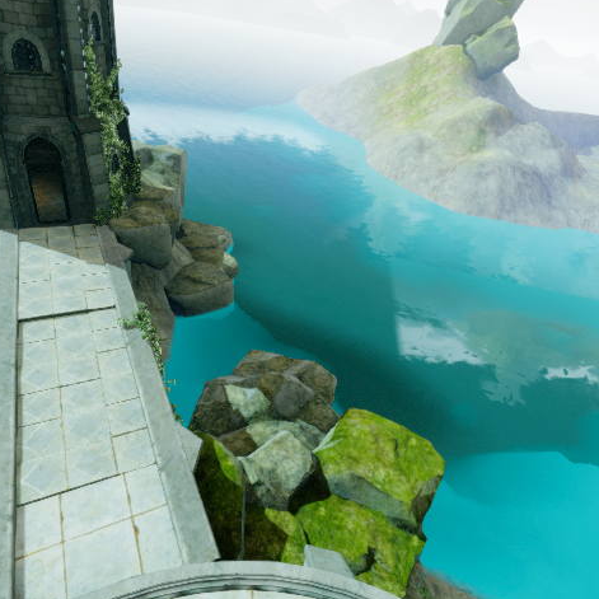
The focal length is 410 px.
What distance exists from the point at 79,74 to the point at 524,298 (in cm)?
3612

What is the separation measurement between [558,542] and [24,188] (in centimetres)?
2453

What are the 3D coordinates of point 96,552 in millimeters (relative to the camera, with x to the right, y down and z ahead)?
(-3976, 4922, 7700)

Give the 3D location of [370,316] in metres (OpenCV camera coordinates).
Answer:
(6.19, 1.44, 36.57)

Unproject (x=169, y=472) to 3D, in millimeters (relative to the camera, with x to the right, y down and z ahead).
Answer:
(-2946, 3896, 9024)

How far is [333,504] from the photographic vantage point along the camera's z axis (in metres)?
12.2

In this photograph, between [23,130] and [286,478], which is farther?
[23,130]

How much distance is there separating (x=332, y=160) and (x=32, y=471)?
180 ft

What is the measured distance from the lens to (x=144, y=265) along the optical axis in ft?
63.4

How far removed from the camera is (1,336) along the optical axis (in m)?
11.2

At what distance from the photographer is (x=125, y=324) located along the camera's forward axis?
12.4 meters

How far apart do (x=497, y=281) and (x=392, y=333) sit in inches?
419

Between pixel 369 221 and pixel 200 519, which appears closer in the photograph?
pixel 200 519

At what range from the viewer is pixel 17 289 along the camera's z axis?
12886 millimetres

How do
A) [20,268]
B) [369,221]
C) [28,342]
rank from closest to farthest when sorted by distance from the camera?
1. [28,342]
2. [20,268]
3. [369,221]

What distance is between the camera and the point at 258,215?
140ft

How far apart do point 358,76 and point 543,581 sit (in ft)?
228

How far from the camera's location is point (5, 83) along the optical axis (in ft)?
44.4

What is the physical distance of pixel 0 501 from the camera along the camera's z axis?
783 centimetres

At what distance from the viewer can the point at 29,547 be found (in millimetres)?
7527

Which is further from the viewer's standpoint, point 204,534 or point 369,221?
point 369,221

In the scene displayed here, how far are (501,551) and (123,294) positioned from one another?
16394mm

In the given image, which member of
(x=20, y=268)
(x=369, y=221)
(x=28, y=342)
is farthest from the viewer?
(x=369, y=221)
